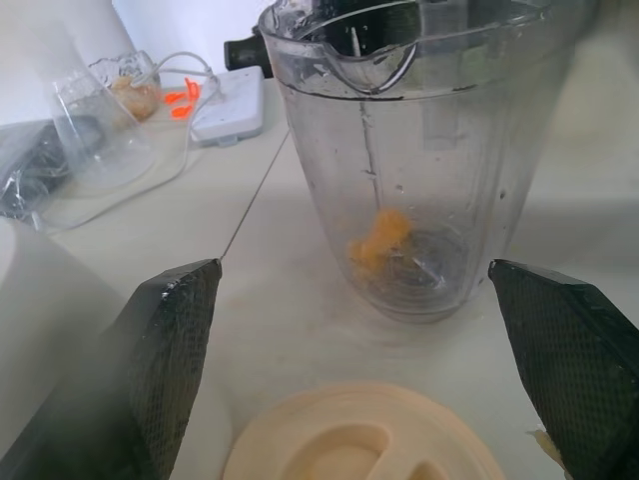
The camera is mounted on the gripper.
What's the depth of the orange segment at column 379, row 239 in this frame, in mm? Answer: Estimated at 188 millimeters.
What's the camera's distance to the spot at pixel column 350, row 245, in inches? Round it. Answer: That's 8 inches.
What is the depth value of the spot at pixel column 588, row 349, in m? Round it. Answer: Somewhere near 0.06 meters.
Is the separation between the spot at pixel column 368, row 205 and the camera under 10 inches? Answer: Yes.
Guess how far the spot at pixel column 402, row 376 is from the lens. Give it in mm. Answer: It's 221 millimeters away.
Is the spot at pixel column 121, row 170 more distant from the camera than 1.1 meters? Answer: No.
